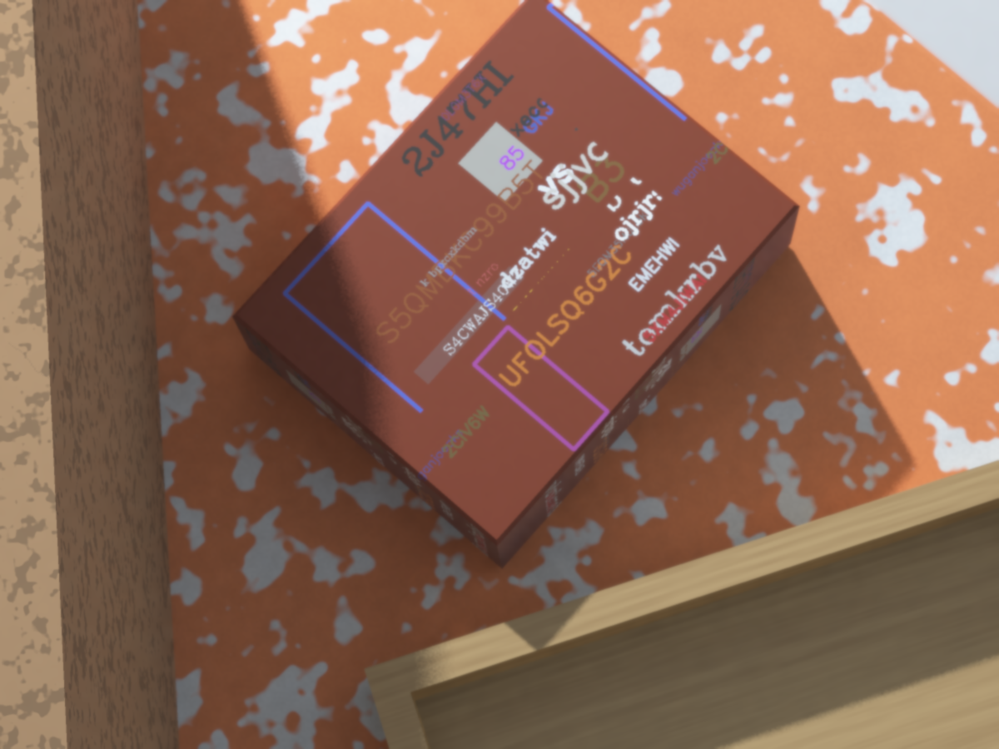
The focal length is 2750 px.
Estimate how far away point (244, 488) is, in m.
0.551
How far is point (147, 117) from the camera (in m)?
0.570
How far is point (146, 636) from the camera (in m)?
0.509
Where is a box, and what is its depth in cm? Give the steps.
Position in the image: (518, 276)
Endpoints: (362, 447), (670, 101)
Size in the image = sqrt((670 - 362)**2 + (447 - 101)**2) = 463 px
True size ~ 9.0 cm
Distance from the camera = focal length * true size / size in the image = 2750 * 9.0 / 463 = 53.5 cm
